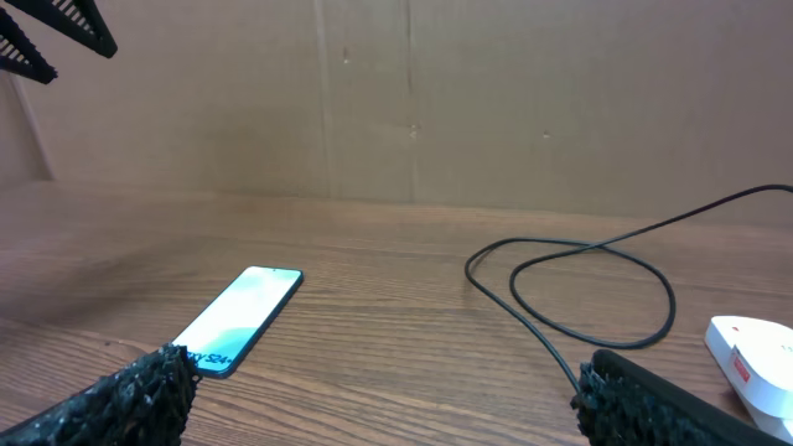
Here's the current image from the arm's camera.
* **the phone side-to-side offset:** left 16.1 centimeters
* **the phone depth estimate:** 37.9 centimeters
